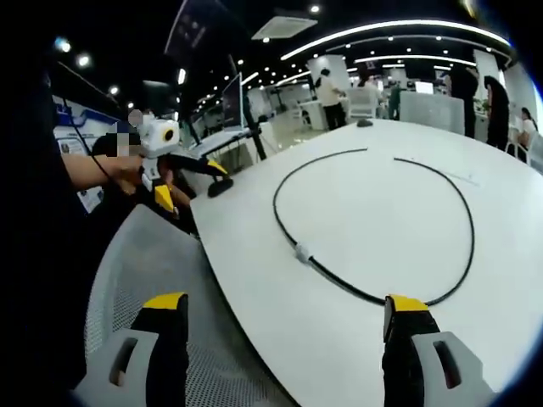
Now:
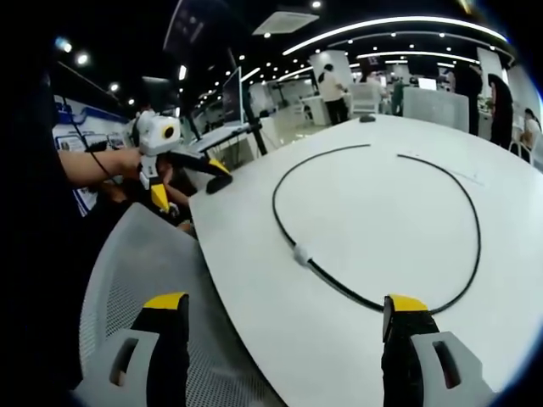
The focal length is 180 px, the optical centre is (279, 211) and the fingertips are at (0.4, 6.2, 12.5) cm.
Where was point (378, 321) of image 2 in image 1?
[379, 321]
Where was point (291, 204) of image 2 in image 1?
[292, 207]
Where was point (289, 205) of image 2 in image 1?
[290, 207]
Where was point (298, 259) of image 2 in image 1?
[299, 257]
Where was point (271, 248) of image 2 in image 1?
[272, 248]
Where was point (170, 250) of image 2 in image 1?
[174, 251]
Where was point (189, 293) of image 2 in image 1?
[188, 293]
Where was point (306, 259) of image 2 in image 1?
[307, 256]
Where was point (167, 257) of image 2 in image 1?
[171, 258]
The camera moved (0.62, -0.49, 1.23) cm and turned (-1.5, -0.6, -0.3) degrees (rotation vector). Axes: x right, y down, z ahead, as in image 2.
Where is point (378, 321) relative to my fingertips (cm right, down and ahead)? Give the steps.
Same point in image 1: (379, 321)
Lens distortion: too large to triangulate
Depth by eye ≈ 15.0 cm
Right of the camera ≈ 11.1 cm
Down from the camera ≈ 12.3 cm
Offset = (right, down, depth) − fingertips = (11.1, 12.3, 15.0) − (0.4, 6.2, 12.5) = (10.7, 6.1, 2.5) cm
Between the fingers? no
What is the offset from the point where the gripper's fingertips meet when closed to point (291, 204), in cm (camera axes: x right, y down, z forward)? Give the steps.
Same point in image 1: (292, 207)
Lens distortion: small
With the camera's turn undone = (292, 207) rotated by (1.5, 0.6, 0.3) degrees = (294, 202)
Parallax in x = 294 − 291 = 3 px, too small to triangulate
Depth by eye ≈ 38.0 cm
Right of the camera = (x − centre x) × depth / focal length = (291 − 279) × 38.0 / 180 = 2.5 cm
Down from the camera = (y − centre y) × depth / focal length = (204 − 211) × 38.0 / 180 = -1.5 cm
Offset = (right, down, depth) − fingertips = (2.5, -1.5, 38.0) − (0.4, 6.2, 12.5) = (2.1, -7.7, 25.5) cm
Between the fingers? no
